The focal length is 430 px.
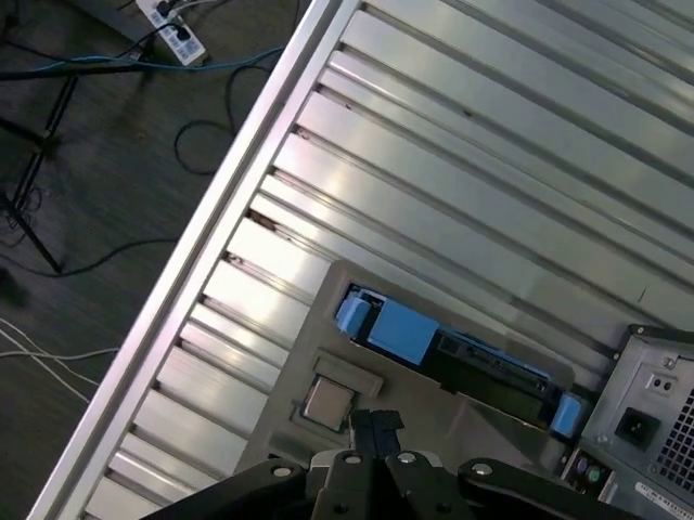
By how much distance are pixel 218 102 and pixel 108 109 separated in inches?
11.95

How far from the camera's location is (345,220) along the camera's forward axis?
1.167ft

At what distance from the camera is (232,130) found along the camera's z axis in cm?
119.6

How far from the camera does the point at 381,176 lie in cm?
35.9

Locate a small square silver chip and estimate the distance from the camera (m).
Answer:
[326, 402], 0.332 m

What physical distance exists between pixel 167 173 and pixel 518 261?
1075 mm

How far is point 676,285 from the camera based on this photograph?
356 mm

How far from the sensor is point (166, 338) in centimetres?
34.9

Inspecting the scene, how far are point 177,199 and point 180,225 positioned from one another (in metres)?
0.073

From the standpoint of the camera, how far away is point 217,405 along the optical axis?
349 millimetres

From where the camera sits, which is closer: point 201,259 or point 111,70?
point 201,259

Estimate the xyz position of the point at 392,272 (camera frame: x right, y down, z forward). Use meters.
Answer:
(0.039, 0.006, 0.353)

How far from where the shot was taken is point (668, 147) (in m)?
0.360

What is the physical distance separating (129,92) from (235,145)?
3.434 feet

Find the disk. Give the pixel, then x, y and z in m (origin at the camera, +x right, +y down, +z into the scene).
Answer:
[455,351], at (0.051, 0.040, 0.197)

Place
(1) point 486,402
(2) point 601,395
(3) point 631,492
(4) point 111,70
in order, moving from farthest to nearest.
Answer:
1. (4) point 111,70
2. (2) point 601,395
3. (3) point 631,492
4. (1) point 486,402

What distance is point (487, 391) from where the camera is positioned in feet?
0.645

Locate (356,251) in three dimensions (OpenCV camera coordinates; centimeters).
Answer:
(1.0, -1.1, 35.4)
